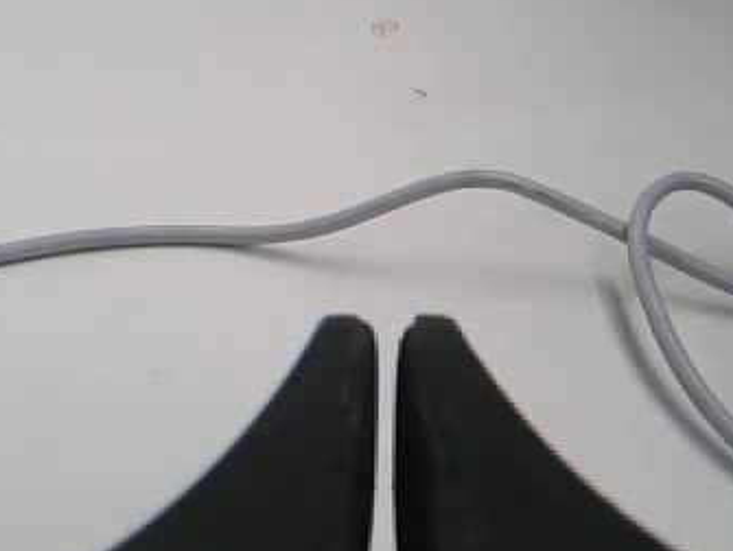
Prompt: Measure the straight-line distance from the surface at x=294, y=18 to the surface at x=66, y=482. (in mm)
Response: About 301 mm

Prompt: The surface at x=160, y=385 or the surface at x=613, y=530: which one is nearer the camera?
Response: The surface at x=613, y=530

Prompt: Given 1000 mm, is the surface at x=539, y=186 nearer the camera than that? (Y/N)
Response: Y

